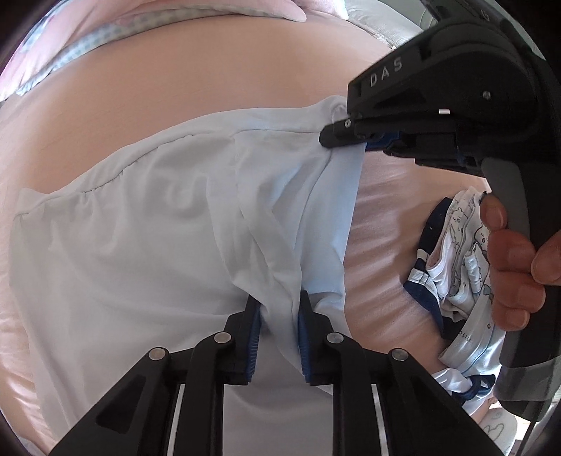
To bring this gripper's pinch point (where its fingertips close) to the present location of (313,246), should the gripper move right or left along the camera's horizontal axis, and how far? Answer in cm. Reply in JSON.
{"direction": "right", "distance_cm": 2.2}

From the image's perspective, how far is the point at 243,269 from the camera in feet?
0.373

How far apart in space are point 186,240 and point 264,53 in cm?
26.4

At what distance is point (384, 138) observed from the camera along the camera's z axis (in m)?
0.112

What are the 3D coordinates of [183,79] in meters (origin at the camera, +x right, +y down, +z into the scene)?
(-0.106, -0.179, 0.176)

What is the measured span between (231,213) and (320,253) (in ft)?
0.193

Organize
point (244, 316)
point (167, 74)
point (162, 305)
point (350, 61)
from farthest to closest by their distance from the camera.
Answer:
point (350, 61) → point (167, 74) → point (162, 305) → point (244, 316)

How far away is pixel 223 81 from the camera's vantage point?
0.180 meters

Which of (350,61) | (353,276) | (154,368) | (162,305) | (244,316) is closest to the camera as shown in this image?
(154,368)

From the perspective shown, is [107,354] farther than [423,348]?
No

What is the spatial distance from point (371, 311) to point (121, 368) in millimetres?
174

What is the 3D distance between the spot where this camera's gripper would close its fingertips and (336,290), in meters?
0.038

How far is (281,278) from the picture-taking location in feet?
0.360

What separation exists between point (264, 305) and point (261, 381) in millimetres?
52

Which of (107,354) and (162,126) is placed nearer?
(107,354)

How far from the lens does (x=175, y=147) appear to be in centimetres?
13.5

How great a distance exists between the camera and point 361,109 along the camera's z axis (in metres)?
0.087

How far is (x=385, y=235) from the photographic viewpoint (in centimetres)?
15.2

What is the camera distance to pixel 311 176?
13.9 centimetres

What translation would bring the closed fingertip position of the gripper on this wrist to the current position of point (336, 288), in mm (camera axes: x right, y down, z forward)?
(38, -4, 1)

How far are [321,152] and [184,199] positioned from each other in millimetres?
101

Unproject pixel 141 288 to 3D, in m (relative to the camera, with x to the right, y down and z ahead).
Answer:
(-0.085, 0.031, 0.114)

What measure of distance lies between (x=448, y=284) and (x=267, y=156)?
172 millimetres

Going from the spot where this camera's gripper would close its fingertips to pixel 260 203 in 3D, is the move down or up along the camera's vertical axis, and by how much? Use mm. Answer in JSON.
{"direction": "up", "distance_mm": 55}

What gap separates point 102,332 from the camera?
0.099 metres

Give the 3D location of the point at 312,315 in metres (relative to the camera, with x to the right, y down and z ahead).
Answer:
(0.016, 0.035, 0.094)
